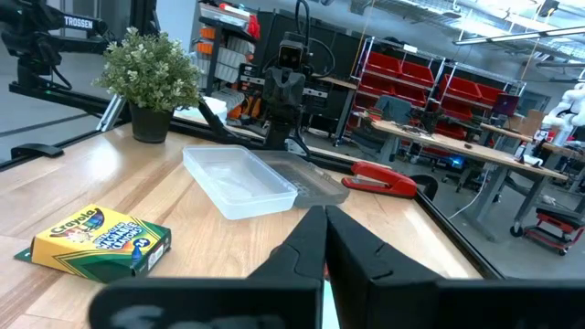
1. So how far away from us is pixel (543, 38) in this picture?
4.39 m
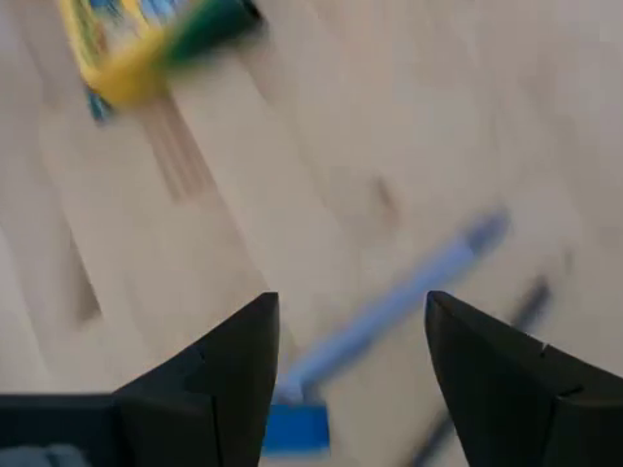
2. So how far away from us is pixel (21, 376) in this picture?
0.24 m
